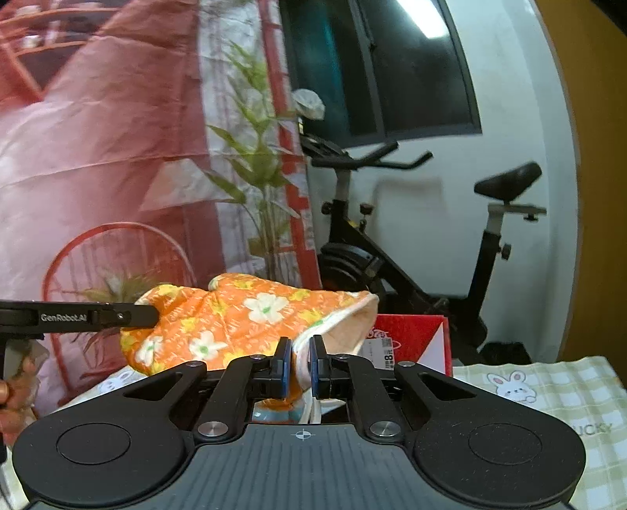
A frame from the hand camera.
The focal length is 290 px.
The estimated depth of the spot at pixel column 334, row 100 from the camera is 146.1 cm.
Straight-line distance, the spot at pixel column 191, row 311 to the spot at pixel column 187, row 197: 56.7 cm.
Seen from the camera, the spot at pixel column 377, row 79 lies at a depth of 122.3 cm.
